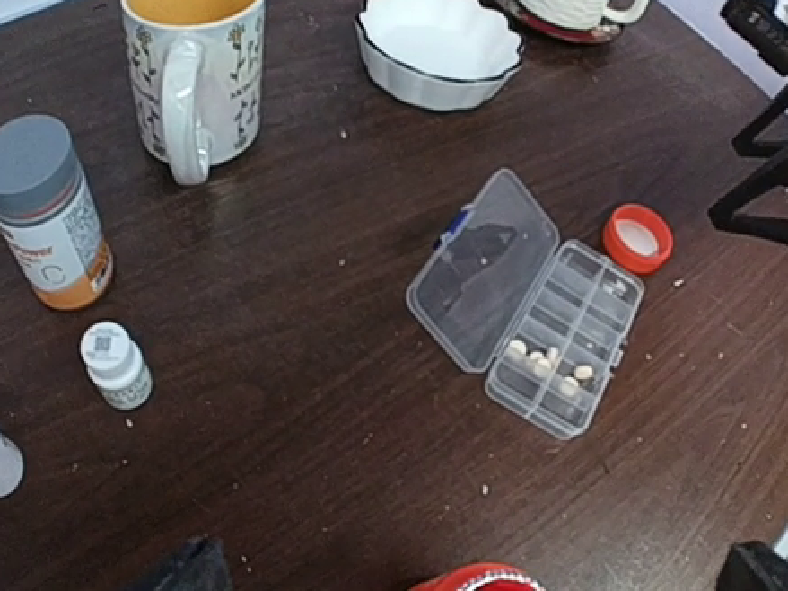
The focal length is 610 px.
> Which of the mug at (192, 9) or the bottle at (29, 171) could a straight wire from the camera reach only using the longer length?
the mug
> A rope from the camera is just long enough to reach the mug. Would it reach the bottle at (29, 171) too?
yes
> If the image is cropped to the columns between its right edge and the mug's center, is the bottle at (29, 171)'s center inside the crop?
no
> If the image gets a direction arrow showing which way the gripper must move to reach the bottle at (29, 171), does it point left or right?
left
> Splitting the photo down the middle, which half would be wrong to throw away if the mug is needed, left or right?
left
